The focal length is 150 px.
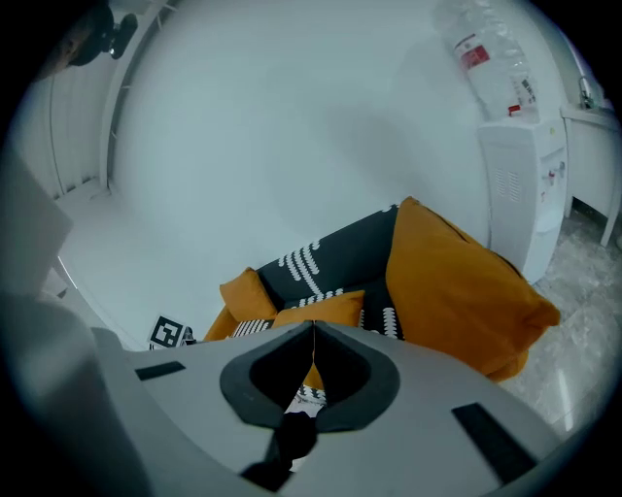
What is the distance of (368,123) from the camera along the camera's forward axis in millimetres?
462

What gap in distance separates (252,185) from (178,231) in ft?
3.282

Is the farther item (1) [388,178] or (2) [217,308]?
(2) [217,308]

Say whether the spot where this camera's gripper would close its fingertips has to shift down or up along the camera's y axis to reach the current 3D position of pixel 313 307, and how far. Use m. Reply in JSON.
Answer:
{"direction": "down", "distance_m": 0.210}

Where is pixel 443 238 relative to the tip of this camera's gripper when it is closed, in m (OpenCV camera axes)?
(0.292, -0.077, 0.150)

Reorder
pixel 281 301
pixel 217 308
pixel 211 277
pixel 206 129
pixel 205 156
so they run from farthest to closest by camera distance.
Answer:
1. pixel 217 308
2. pixel 211 277
3. pixel 281 301
4. pixel 205 156
5. pixel 206 129

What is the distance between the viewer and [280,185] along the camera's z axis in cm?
69.0

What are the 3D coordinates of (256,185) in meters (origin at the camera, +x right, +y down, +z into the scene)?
(-0.299, -0.336, 0.714)

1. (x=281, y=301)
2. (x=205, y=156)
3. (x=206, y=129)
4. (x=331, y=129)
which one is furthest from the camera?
(x=281, y=301)

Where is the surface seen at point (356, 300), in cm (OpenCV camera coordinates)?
(17.2, 20.3, 55.2)

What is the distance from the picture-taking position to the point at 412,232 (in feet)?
1.214

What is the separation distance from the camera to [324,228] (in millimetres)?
770

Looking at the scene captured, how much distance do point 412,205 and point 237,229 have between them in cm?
95.8

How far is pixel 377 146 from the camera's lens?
50.4 cm

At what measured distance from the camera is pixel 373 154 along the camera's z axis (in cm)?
52.7

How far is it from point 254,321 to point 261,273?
417 mm

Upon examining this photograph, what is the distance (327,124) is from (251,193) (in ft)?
1.676

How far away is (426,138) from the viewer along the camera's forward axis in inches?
16.82

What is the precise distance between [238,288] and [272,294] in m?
0.245

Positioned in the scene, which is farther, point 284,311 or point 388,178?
point 284,311

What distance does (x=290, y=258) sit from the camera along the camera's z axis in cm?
87.7

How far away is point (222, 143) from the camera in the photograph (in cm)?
61.3

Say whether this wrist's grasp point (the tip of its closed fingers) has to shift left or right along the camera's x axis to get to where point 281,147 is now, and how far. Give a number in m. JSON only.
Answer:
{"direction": "left", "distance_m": 0.136}

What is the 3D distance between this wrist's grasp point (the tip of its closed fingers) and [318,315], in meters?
0.519

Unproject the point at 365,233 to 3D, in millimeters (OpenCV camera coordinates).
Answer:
(251, -75, 667)

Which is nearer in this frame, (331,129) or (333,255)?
(331,129)

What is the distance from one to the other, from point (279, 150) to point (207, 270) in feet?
4.202
